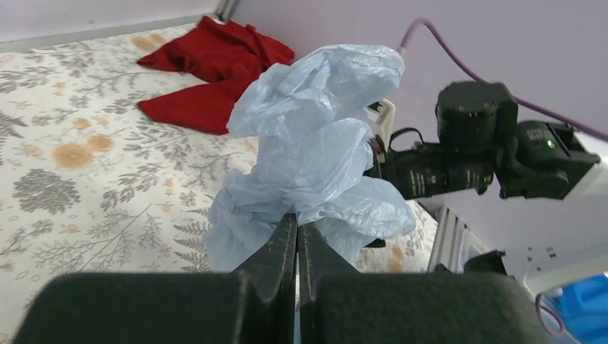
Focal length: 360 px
Report the depth value at pixel x=82, y=22.
A: 57.2 cm
B: 86.8 cm
A
Tell me how far into the scene pixel x=49, y=61 sits, measured from the camera.
A: 50.5 cm
B: 28.4 cm
A
depth from camera for the bag at x=317, y=147
A: 27.9 cm
B: 16.1 cm
C: 9.3 cm
B
Guess how far pixel x=486, y=58 is from the lens.
A: 41.5 cm
B: 24.2 cm
C: 71.2 cm
C
which is deeper pixel x=384, y=37 or pixel x=585, y=250
A: pixel x=384, y=37
B: pixel x=585, y=250
A
Distance from camera: which is greater, pixel x=155, y=267 or pixel x=545, y=326?
A: pixel x=155, y=267
B: pixel x=545, y=326
B
